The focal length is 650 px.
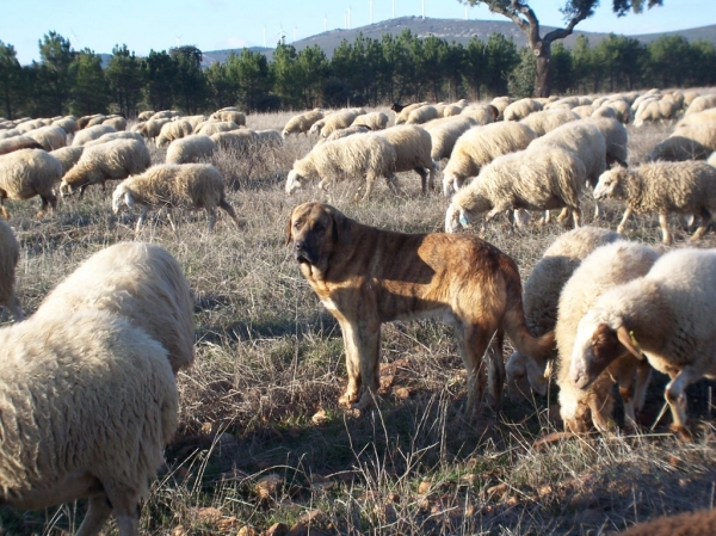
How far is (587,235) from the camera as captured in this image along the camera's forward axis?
17.7 feet

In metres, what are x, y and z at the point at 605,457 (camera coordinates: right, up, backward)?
(1.41, -1.08, -3.70)

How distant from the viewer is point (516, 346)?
4508 mm

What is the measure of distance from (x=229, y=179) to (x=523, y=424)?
1168 centimetres

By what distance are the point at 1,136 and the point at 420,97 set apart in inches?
1573

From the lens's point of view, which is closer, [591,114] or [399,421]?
[399,421]

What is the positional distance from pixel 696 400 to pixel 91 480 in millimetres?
3852

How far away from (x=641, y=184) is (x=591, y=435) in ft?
17.3

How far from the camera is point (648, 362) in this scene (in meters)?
4.27

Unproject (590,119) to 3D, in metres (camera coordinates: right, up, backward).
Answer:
(4.53, 2.89, -12.63)

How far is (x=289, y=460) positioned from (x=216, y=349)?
1560 mm

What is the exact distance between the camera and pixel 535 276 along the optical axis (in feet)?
17.4

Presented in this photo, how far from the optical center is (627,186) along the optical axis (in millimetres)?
8453

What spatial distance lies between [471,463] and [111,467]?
2.07 meters

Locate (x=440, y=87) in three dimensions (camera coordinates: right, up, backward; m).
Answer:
(7.42, 16.12, -57.91)

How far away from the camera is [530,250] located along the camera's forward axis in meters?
7.46

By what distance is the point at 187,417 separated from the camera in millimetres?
4770

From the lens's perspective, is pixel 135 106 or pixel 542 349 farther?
pixel 135 106

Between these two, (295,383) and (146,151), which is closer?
(295,383)

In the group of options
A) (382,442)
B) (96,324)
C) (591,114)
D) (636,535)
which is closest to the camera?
(636,535)

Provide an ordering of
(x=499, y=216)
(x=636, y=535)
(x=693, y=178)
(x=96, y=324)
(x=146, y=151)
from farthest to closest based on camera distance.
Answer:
1. (x=146, y=151)
2. (x=499, y=216)
3. (x=693, y=178)
4. (x=96, y=324)
5. (x=636, y=535)

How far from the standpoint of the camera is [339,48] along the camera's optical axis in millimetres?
54750

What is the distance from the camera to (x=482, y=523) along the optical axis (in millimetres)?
3256
